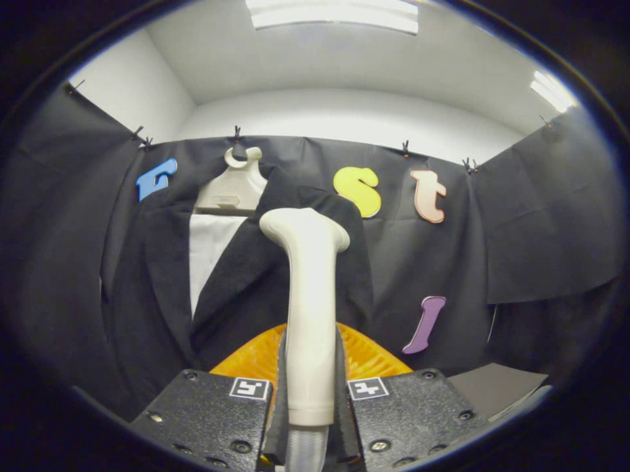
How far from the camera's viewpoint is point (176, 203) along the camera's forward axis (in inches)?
10.54

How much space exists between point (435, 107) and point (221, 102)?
2.112 m

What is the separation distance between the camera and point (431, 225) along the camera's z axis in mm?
789

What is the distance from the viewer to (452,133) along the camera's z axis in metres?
1.172

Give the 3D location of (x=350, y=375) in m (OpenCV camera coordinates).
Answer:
(0.015, 0.070, 0.072)

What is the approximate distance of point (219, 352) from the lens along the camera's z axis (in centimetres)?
18.7

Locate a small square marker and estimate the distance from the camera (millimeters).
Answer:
[250,388], 54 millimeters

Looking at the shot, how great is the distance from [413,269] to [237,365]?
79.0 cm

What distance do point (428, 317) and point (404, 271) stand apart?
0.875 ft

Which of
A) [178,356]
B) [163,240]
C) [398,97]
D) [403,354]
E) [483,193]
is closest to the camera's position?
[178,356]

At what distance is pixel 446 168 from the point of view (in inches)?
34.59

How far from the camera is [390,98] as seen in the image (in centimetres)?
138.2

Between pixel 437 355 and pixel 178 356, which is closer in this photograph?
pixel 178 356

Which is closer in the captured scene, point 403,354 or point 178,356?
point 178,356

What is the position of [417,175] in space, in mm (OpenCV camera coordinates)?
(466, -318, 844)

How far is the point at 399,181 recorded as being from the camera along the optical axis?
0.851 metres

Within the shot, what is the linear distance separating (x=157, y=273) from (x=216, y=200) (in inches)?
5.97

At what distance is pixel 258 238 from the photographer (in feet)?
0.824
